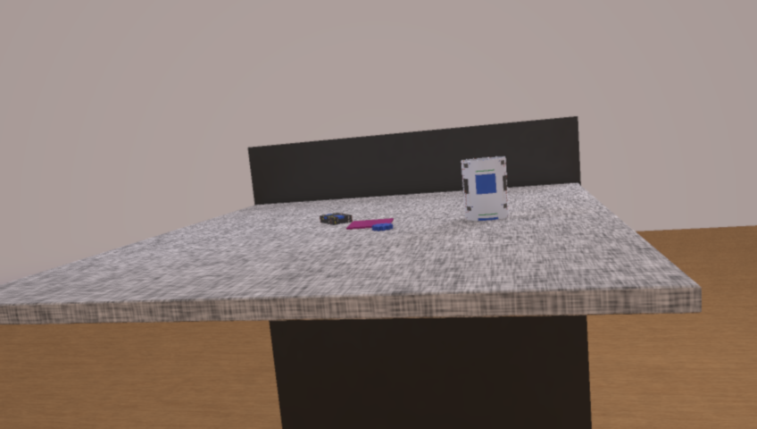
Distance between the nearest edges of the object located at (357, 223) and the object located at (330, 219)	1.5 cm
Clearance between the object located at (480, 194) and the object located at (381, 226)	15.1 cm
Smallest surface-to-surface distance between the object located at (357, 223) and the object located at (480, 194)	15.3 cm
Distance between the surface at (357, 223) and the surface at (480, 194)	26.5 cm
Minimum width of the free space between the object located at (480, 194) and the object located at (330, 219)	25.4 cm
